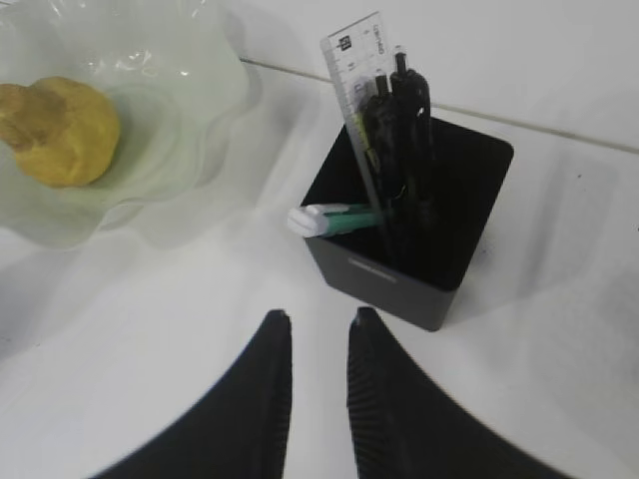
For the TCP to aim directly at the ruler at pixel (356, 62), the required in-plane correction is 2 cm right and 5 cm up.
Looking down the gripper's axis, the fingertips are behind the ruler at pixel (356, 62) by 11 cm.
